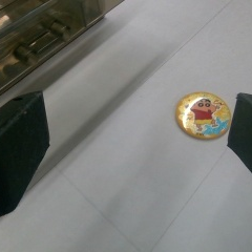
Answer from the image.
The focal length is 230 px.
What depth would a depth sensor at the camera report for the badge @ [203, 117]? 18.5 centimetres
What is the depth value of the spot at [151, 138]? 18.4 centimetres
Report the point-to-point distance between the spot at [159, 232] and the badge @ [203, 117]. 9.4 centimetres
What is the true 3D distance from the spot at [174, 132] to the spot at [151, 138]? 1.9 centimetres
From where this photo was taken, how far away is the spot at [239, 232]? 14.6 centimetres
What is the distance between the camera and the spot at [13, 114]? 7.7 centimetres
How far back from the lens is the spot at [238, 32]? 24.1 centimetres
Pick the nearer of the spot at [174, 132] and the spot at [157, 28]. the spot at [174, 132]
